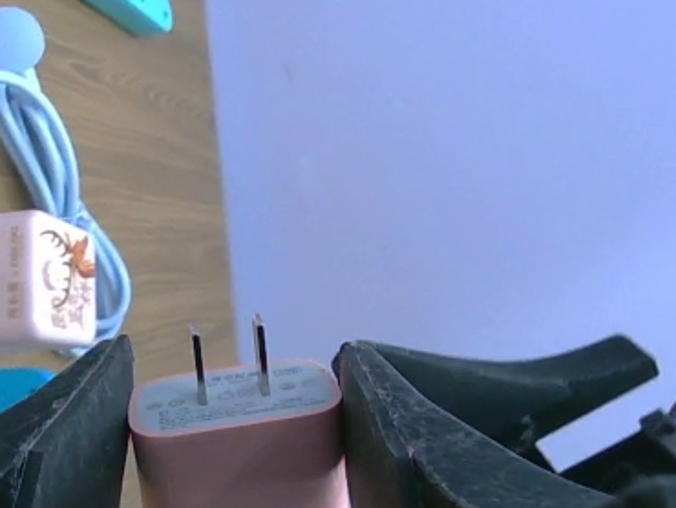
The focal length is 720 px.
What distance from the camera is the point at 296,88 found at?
2.583 feet

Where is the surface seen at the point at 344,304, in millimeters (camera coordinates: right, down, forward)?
(5, 54, 773)

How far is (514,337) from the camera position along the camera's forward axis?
736 mm

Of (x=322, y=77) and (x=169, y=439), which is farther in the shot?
(x=322, y=77)

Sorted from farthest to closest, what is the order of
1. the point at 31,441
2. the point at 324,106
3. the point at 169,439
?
the point at 324,106, the point at 169,439, the point at 31,441

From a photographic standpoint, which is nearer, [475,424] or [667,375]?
[475,424]

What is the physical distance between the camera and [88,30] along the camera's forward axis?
51.7cm

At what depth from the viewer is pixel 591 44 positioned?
2.382 ft

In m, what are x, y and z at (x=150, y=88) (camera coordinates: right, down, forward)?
(-0.164, -0.144, 0.615)

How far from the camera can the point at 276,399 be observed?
0.131 metres

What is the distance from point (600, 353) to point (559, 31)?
1.778 feet

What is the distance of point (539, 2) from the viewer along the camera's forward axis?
0.737 meters

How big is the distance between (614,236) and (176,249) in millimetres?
418

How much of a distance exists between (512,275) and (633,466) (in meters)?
0.484

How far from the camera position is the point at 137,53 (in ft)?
1.958

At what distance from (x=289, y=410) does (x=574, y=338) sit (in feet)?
2.103

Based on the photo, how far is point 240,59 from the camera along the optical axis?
2.628 feet

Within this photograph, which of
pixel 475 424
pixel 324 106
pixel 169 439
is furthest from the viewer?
pixel 324 106

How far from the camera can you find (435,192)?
2.478ft

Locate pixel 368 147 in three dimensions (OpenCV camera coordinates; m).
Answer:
(0.030, -0.113, 0.771)

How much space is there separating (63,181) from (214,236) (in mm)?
318

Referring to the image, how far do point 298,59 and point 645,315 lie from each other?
1.439 ft
